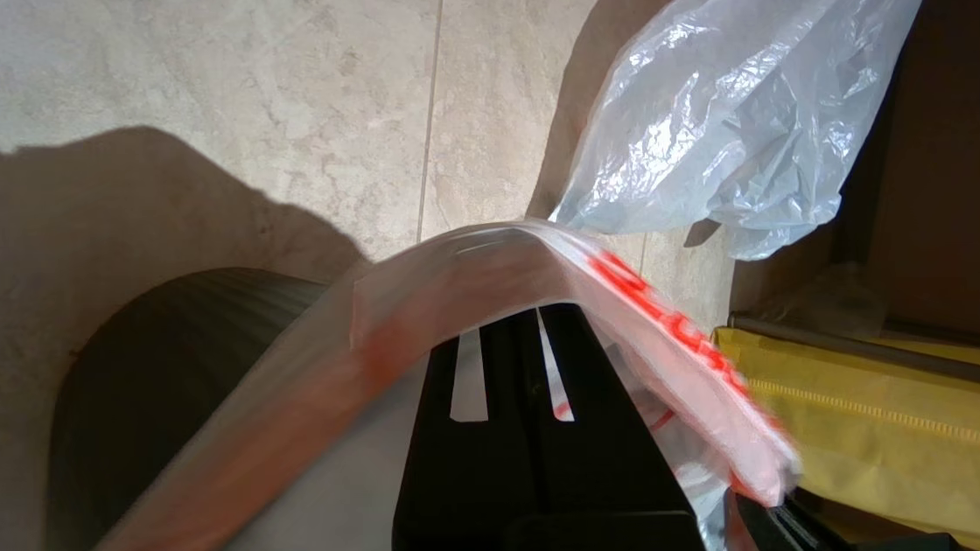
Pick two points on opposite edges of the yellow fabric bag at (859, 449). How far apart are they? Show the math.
Real size ~ 16.9 cm
Opposite edges: (847, 504), (879, 362)
Size in the image = sqrt((879 - 847)**2 + (504 - 362)**2) = 146 px
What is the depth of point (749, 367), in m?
0.705
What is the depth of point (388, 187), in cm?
42.6
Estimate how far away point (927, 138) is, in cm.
85.4
